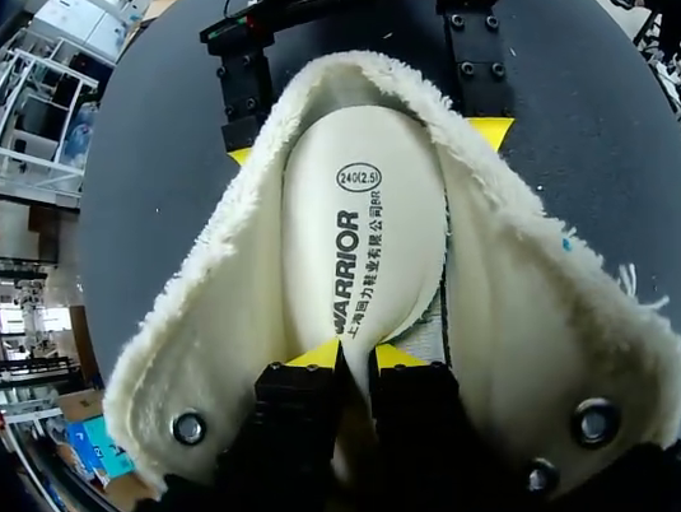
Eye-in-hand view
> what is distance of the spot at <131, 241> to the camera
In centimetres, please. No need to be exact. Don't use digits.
Twenty centimetres
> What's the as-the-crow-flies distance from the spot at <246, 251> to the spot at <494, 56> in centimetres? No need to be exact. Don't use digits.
Eleven centimetres
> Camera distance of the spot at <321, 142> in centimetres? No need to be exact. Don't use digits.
Ten centimetres
